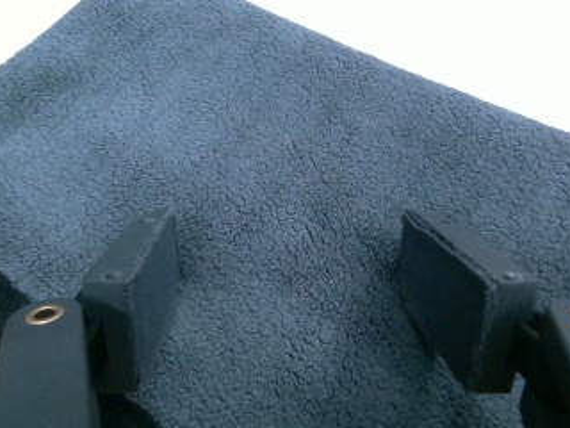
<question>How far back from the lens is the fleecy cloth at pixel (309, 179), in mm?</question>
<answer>106 millimeters.</answer>
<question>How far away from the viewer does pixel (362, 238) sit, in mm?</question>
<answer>99 millimeters.</answer>
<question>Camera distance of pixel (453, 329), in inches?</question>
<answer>2.9 inches.</answer>
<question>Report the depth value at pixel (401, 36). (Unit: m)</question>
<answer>0.178 meters.</answer>
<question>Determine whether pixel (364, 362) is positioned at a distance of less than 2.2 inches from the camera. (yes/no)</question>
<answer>No.</answer>
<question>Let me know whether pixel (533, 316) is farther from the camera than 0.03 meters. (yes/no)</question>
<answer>Yes.</answer>
